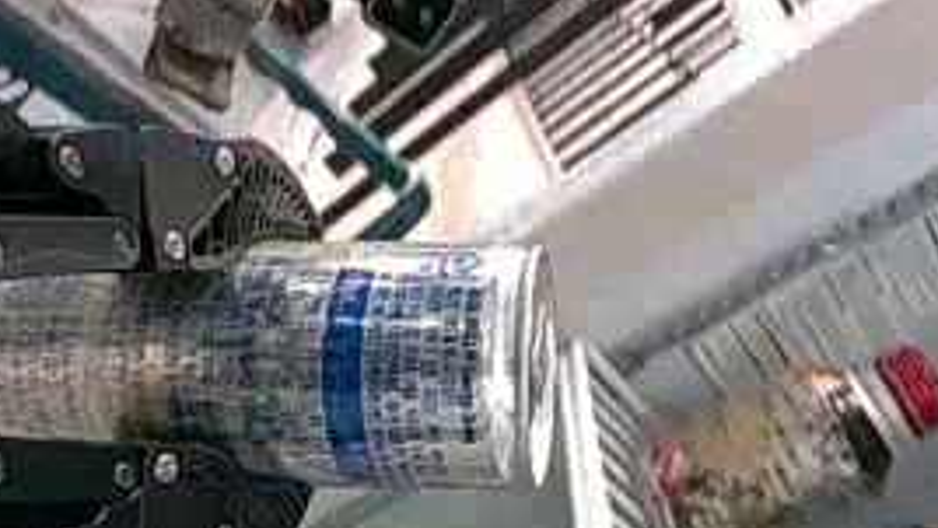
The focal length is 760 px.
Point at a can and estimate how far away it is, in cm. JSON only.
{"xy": [348, 361], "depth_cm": 15.0}
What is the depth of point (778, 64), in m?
0.316
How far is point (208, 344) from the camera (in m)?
0.154
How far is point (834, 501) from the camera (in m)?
0.310
